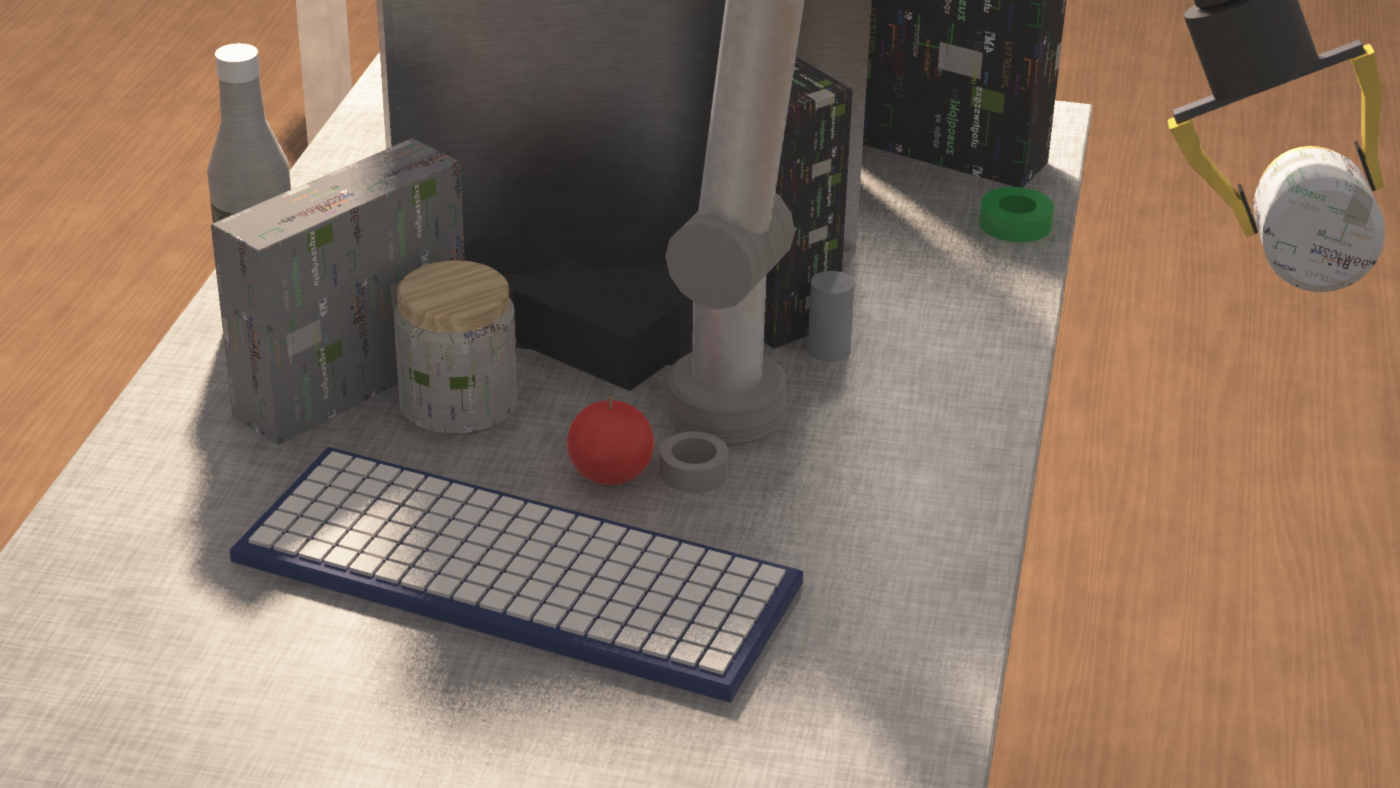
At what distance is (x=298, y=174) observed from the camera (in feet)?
6.598

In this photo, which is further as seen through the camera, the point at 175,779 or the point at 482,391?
the point at 482,391

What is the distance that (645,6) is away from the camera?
1.767 metres

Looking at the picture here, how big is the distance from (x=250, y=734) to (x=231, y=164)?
47.4 cm

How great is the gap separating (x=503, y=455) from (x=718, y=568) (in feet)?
0.702

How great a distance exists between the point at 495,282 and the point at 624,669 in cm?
33.7

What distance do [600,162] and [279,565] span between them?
46.2 centimetres

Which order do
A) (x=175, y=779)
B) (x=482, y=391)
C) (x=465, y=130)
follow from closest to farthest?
(x=175, y=779), (x=482, y=391), (x=465, y=130)

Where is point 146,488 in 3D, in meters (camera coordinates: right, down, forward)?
(-0.385, 0.066, 1.626)

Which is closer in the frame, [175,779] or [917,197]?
[175,779]

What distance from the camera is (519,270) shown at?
6.154ft

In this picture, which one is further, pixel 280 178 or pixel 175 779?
pixel 280 178

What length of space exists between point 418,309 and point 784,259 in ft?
0.943

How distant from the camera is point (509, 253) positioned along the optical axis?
186.6cm

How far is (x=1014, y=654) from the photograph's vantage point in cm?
255.8

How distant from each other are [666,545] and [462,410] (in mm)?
207

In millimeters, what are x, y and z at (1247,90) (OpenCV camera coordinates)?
(323, -179, 1376)

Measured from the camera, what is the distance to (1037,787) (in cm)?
238.3

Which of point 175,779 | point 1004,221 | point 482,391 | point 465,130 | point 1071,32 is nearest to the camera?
point 175,779

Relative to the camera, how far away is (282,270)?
5.269 feet

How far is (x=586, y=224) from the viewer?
1.862 meters

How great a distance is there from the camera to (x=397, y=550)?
154.4 cm

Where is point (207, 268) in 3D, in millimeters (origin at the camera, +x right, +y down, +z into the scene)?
(-678, -173, 3217)
